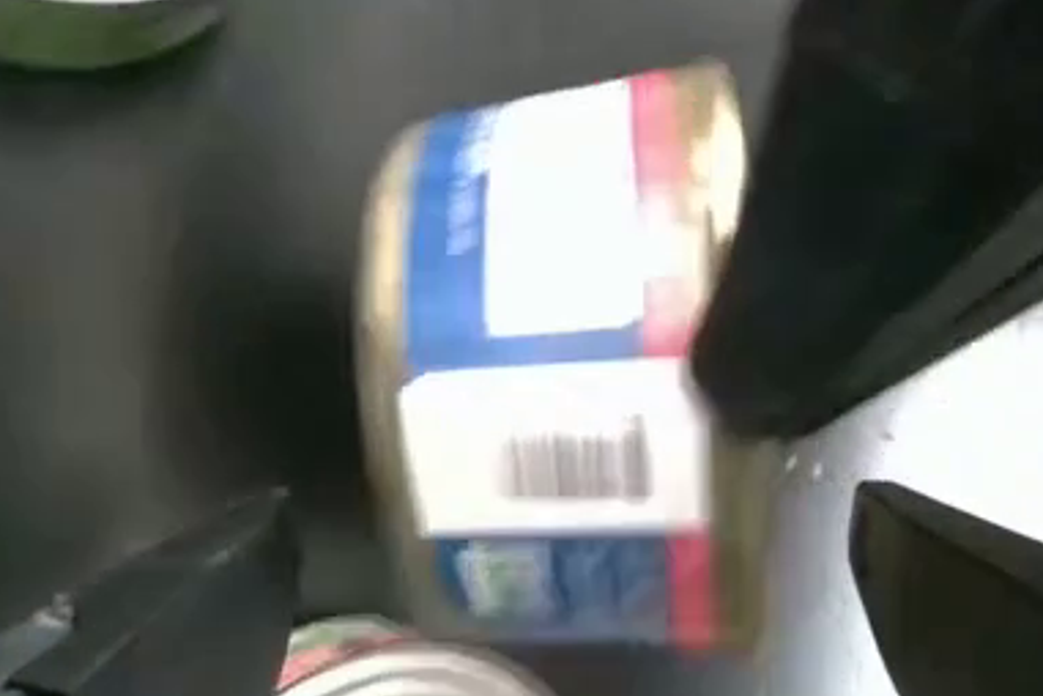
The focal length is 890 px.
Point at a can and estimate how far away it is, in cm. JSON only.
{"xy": [573, 494], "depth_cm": 10.0}
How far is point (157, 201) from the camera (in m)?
0.166
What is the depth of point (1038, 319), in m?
0.322
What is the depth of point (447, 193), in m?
0.106
